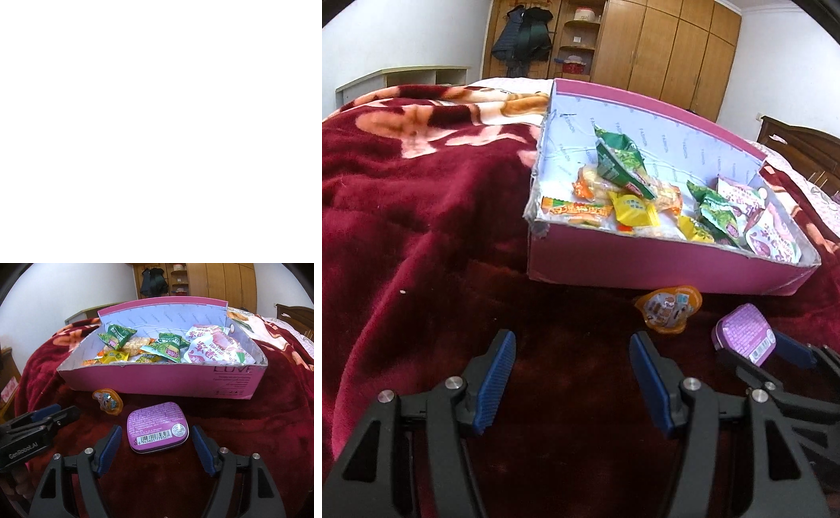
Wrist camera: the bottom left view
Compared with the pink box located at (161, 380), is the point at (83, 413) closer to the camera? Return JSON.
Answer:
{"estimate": false}
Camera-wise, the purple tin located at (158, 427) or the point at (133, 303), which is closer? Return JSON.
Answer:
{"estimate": "purple tin located at (158, 427)"}
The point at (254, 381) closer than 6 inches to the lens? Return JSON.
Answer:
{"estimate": true}
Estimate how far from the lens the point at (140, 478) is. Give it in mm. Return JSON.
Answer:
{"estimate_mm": 88}
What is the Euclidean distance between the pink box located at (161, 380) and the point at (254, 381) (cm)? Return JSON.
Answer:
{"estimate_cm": 10.1}
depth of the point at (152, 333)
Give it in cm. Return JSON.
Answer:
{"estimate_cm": 24.3}
